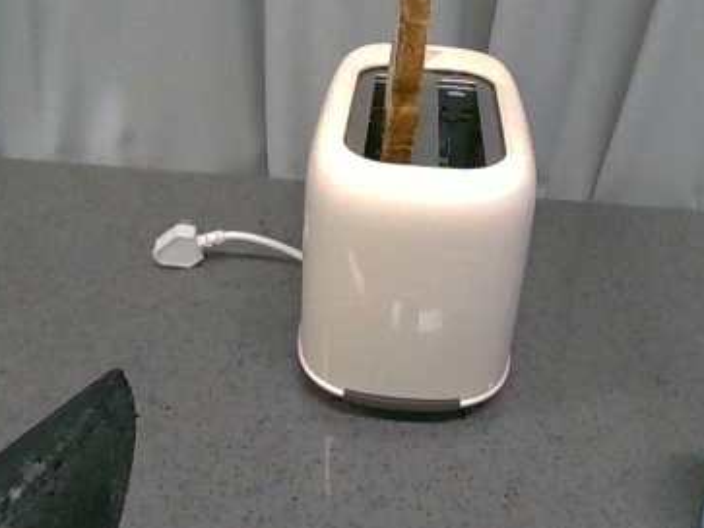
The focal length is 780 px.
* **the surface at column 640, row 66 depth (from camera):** 62.9 centimeters.
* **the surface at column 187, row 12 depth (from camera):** 66.5 centimeters.
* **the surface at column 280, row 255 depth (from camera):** 62.7 centimeters.
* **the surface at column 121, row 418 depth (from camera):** 9.6 centimeters.
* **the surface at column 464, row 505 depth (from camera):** 43.0 centimeters.
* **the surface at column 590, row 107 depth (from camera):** 67.7 centimeters.
